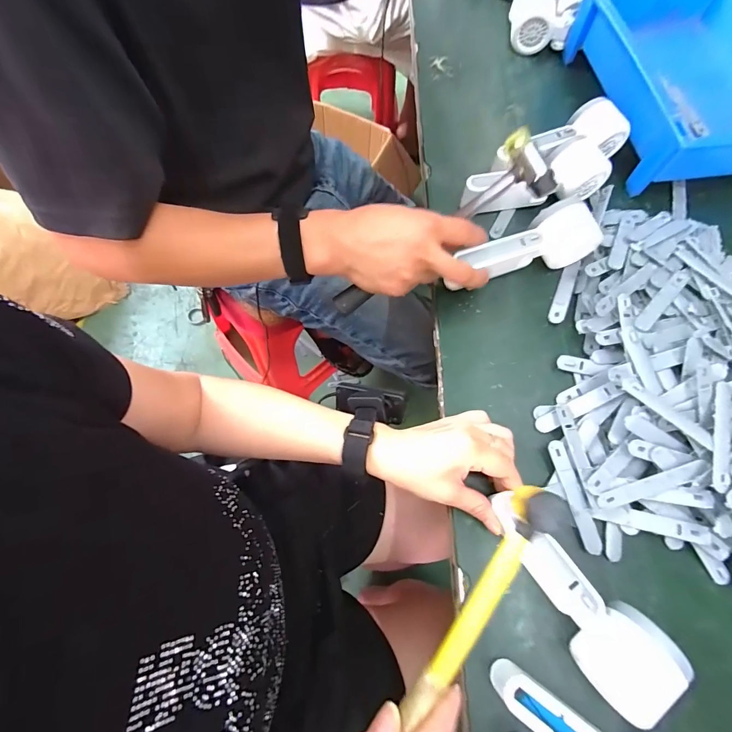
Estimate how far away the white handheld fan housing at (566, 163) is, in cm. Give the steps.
Edge pixels: (461, 200), (599, 149)
Actual size ≈ 17.3 cm
Apparent size = √((599 - 461)² + (200 - 149)²) = 147 px
Focal length ≈ 380 px
Depth = focal length · actual size / apparent size = 380 · 17.3 / 147 = 44.7 cm
